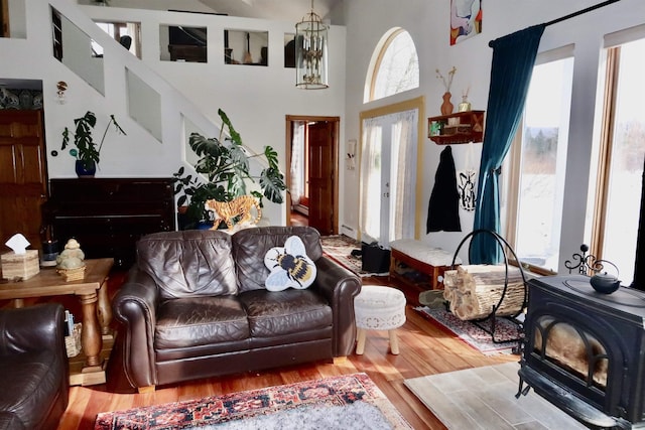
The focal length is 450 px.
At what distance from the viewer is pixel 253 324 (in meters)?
2.83

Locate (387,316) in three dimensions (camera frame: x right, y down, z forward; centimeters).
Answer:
(46, 72, 319)

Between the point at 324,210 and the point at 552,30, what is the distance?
5.42 m

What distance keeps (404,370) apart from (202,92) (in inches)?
223

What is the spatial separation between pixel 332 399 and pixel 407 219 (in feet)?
10.8

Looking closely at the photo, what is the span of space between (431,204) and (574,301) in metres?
2.62

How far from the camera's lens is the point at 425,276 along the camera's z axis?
4.97m

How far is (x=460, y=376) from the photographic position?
2910 millimetres

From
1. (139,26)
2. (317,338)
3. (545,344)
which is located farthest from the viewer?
(139,26)

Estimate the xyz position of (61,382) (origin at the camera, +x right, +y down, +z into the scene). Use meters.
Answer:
(-1.34, 0.86, 2.31)

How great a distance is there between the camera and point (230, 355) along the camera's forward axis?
2.81m

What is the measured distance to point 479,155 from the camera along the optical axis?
14.1 ft

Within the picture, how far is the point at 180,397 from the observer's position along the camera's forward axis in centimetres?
267

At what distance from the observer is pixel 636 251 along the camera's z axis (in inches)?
108

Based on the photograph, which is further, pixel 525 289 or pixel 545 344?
pixel 525 289

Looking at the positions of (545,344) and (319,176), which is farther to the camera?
(319,176)

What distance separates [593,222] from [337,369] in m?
2.07

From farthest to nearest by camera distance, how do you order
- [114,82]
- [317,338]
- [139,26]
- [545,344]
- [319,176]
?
[319,176]
[139,26]
[114,82]
[317,338]
[545,344]

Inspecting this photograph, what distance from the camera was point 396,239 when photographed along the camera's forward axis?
586 cm

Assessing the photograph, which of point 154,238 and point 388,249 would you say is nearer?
point 154,238

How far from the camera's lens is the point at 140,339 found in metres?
2.60

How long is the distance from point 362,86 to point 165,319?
17.2 ft

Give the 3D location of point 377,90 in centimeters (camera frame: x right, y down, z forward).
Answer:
(82, -187, 672)
